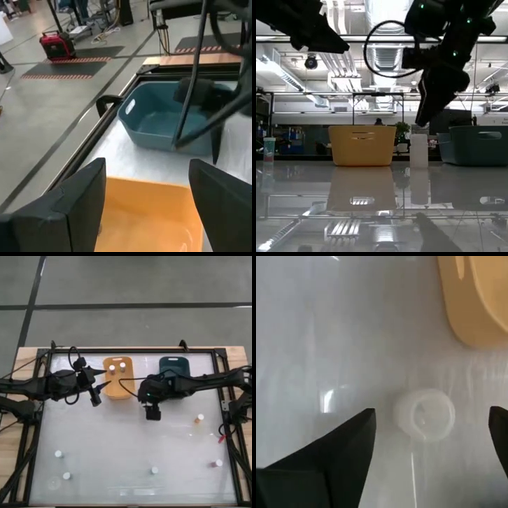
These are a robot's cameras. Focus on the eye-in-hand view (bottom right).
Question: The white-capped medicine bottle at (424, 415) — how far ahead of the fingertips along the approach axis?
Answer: 7.1 cm.

